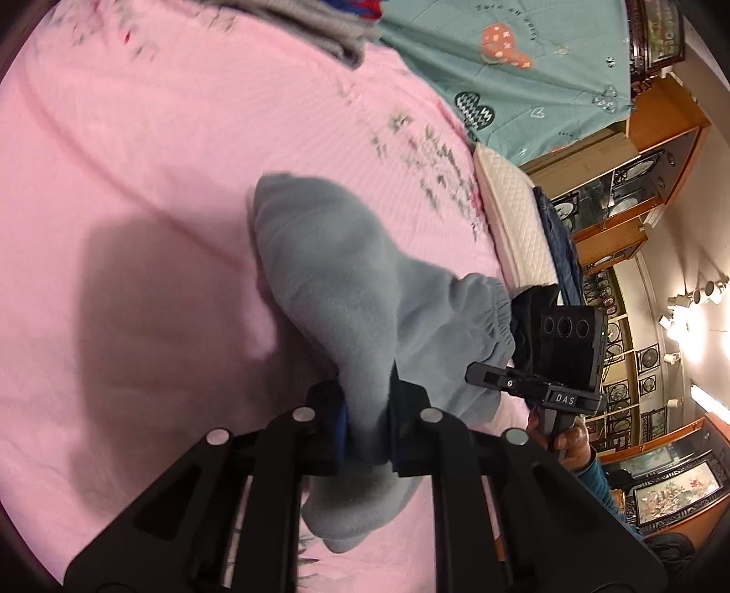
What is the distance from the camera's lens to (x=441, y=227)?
0.354 meters

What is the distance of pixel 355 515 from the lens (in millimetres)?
91

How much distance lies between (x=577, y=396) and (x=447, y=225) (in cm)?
27.7

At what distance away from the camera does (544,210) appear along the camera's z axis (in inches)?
23.77

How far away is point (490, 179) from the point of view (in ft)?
1.907

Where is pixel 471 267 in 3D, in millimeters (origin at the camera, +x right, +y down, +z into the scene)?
(156, -36, 391)

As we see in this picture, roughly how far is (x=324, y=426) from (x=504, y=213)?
2.108ft

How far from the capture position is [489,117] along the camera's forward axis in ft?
2.037

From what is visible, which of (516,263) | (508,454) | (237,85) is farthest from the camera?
(516,263)

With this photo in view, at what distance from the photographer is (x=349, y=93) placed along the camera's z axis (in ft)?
0.922

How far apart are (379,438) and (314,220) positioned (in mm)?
97

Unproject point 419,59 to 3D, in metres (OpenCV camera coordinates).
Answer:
(0.112, -0.478, 0.426)

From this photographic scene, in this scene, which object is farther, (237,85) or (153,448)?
(237,85)

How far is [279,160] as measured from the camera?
0.185 meters

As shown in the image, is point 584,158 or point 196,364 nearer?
point 196,364

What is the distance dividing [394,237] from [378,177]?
7.0 centimetres

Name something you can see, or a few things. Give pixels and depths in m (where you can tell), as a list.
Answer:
- pink bed sheet (113, 182)
- teal blanket (502, 68): 0.453 m

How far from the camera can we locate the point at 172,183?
123 mm
